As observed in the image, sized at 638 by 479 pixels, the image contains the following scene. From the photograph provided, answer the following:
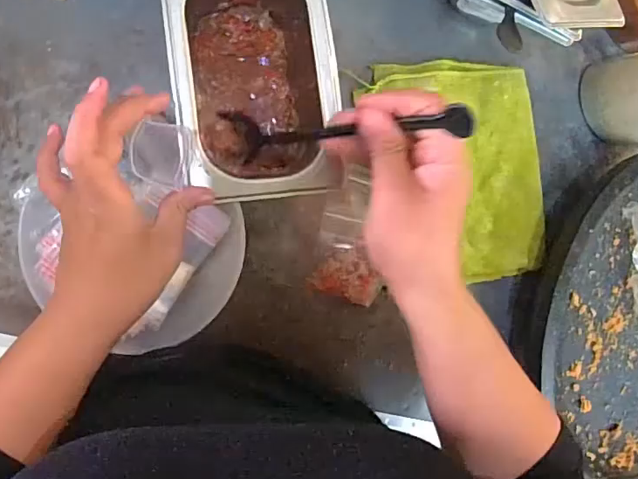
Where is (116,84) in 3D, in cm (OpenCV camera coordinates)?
(-16.3, -13.6, 42.1)

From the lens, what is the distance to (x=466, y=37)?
48.9 centimetres

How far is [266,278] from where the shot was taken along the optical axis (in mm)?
468

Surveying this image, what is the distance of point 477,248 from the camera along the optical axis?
49.2 cm

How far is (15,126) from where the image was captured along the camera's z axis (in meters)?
0.404

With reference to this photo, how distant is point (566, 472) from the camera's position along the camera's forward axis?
1.075 ft

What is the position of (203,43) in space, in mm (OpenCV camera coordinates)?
(-87, -165, 419)

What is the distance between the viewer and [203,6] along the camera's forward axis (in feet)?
1.364

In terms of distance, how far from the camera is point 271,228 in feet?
1.528

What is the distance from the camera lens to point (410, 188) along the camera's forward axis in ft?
0.988

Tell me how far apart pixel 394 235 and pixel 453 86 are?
0.234m

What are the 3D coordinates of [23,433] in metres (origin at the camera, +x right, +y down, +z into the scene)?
(-0.172, 0.111, 0.267)

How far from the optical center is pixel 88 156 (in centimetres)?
26.1
